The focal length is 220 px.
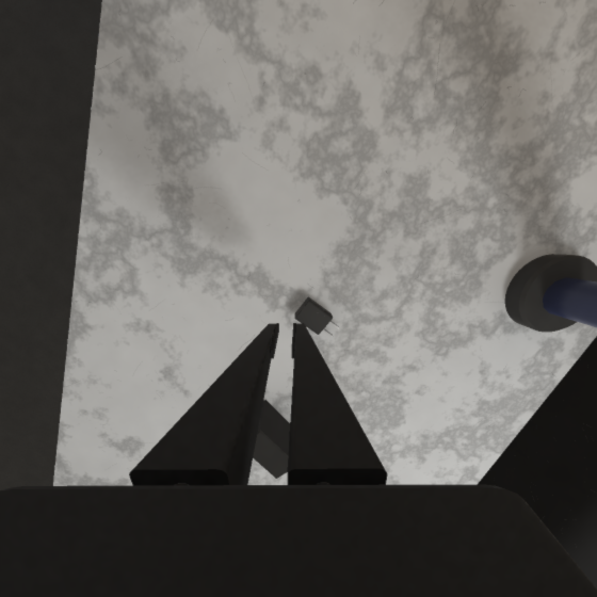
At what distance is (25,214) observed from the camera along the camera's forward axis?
87.5 cm

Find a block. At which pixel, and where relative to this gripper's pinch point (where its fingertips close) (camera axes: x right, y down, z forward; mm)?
[272, 441], offset (-20, 143, 76)

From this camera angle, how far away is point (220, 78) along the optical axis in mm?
197

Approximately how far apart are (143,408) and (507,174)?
515 mm

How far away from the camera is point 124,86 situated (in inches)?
7.74

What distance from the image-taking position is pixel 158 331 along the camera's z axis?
262mm

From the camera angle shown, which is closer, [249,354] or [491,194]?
[249,354]

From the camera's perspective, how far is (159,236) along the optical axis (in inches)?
9.15

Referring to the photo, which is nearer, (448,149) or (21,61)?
(448,149)

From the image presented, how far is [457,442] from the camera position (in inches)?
12.63

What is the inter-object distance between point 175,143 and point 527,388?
522mm

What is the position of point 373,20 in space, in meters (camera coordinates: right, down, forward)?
(0.066, -0.242, 0.188)

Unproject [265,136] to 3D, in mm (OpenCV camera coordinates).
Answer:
(-32, -157, 210)

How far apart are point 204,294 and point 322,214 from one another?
0.530ft

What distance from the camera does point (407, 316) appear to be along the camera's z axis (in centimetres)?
26.4

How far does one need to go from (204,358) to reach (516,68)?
17.29 inches

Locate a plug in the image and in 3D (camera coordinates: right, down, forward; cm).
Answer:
(315, 317), at (1.9, 2.1, 24.4)

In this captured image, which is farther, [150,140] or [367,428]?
[367,428]

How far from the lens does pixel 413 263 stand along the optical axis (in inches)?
9.71
